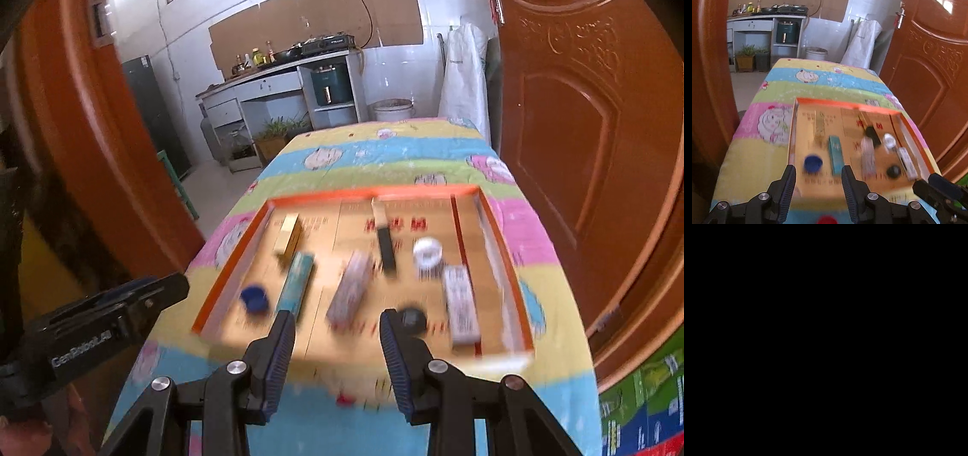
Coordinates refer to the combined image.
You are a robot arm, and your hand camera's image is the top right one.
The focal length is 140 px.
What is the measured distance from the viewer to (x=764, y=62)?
1.591 meters

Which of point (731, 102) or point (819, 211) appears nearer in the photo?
point (819, 211)

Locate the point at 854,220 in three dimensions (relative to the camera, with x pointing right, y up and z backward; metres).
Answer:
(0.015, -0.060, -0.064)

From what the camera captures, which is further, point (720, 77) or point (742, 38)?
point (742, 38)

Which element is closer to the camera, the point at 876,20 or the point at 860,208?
the point at 860,208

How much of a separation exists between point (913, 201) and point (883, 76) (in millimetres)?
1159

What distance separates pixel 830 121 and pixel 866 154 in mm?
111

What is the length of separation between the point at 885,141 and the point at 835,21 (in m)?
2.002

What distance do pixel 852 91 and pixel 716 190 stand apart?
45.5cm

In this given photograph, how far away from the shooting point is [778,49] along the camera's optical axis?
161.7 centimetres

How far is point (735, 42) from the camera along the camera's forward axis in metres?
1.361

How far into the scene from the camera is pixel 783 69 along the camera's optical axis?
20.99 inches

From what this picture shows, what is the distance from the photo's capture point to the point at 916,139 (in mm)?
310

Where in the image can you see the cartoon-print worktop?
[757, 156]

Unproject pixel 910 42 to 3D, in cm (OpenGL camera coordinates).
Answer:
(53.6, 47.6, -77.0)

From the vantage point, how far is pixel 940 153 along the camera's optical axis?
53.2 centimetres

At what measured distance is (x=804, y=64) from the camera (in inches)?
23.85

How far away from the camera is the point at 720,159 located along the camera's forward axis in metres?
0.210
